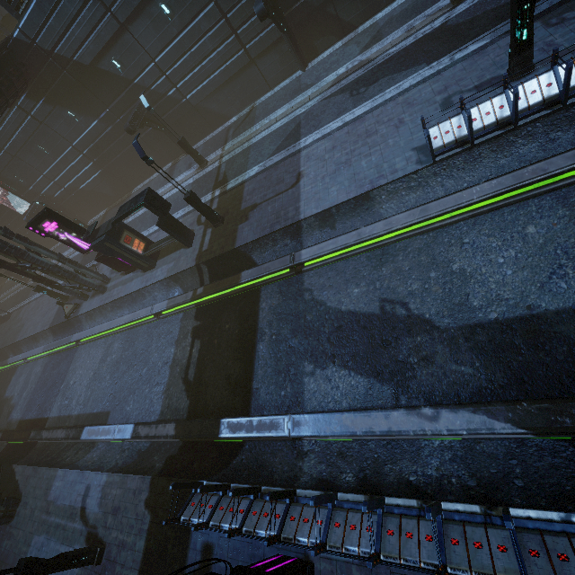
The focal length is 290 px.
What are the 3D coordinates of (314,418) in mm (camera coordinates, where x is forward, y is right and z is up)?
(8883, 847, -4039)

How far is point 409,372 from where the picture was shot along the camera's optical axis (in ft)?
28.5

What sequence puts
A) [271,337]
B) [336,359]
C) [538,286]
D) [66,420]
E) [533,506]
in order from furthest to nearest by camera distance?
[66,420] > [271,337] > [336,359] > [538,286] > [533,506]

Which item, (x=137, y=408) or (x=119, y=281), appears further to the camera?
(x=119, y=281)

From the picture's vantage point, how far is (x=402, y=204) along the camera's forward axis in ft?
37.0

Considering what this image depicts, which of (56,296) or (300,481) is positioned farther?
(56,296)

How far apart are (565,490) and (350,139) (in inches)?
545

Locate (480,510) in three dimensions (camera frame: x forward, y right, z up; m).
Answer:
(5.77, 3.87, -4.48)

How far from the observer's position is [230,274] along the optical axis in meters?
15.5

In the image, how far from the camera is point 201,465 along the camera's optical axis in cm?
1069

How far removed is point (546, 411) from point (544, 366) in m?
1.39

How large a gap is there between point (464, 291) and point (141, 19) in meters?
24.9

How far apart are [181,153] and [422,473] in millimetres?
29221

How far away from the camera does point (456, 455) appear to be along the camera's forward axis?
708 centimetres

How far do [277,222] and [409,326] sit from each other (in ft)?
25.4

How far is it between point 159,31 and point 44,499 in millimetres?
27994

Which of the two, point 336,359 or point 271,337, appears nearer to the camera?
point 336,359

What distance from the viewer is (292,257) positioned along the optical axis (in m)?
12.7

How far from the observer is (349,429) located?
819cm

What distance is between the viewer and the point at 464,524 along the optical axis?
5605 millimetres

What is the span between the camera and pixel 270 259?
46.8 ft

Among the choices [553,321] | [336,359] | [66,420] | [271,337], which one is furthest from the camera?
[66,420]

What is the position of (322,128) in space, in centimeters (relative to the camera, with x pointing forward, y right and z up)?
(1551, 187, 860)
